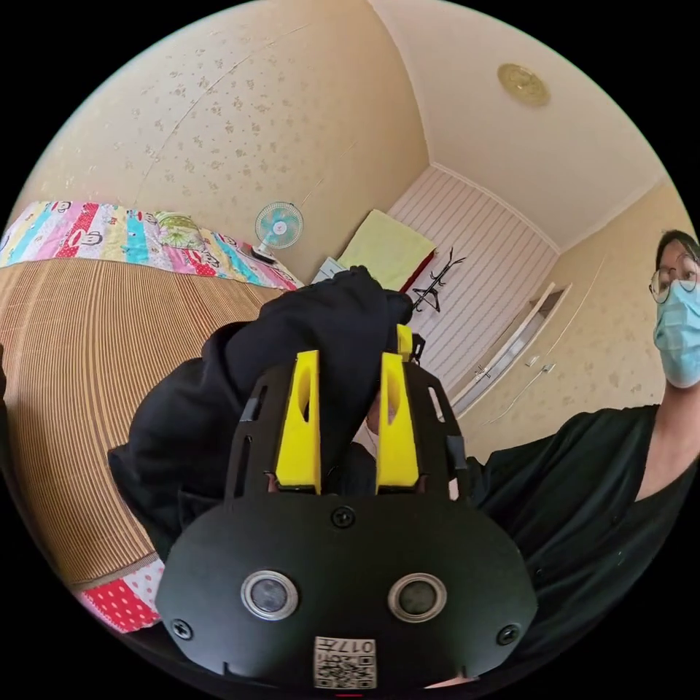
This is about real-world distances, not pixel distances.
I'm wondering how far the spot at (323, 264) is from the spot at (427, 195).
Roughly 6.7 ft in a straight line.
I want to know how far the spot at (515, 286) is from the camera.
It's roughly 7.6 ft from the lens.
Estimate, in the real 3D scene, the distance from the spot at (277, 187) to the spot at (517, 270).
My estimate is 10.7 ft.
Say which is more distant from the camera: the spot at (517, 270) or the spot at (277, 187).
The spot at (517, 270) is further.
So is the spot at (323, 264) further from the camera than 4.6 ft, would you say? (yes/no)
Yes
